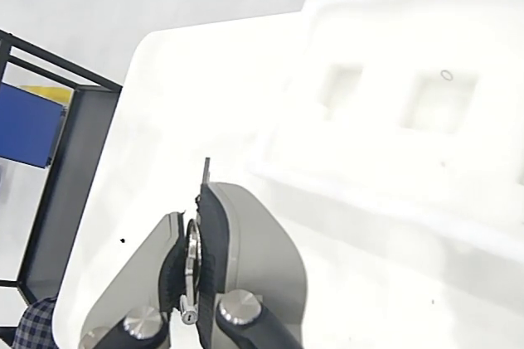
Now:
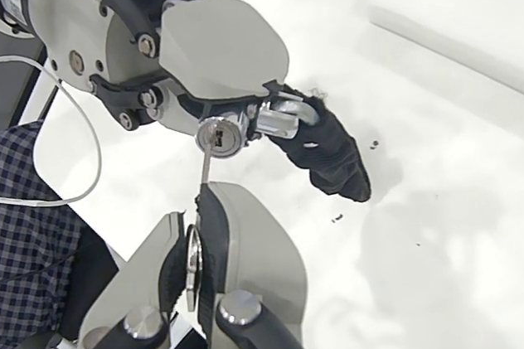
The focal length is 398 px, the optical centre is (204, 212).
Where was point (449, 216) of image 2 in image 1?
out of view
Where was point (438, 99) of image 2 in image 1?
[332, 240]
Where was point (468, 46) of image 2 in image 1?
[331, 192]
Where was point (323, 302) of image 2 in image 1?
out of view
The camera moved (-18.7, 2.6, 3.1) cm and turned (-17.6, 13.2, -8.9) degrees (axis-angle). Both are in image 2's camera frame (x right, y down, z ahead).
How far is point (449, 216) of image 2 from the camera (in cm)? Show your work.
Match in image 1: out of view, so can't triangulate
Estimated depth ≈ 36.3 cm
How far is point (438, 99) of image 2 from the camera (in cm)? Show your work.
Match in image 1: (332, 240)
Lens distortion: too large to triangulate
Estimated depth ≈ 37.2 cm
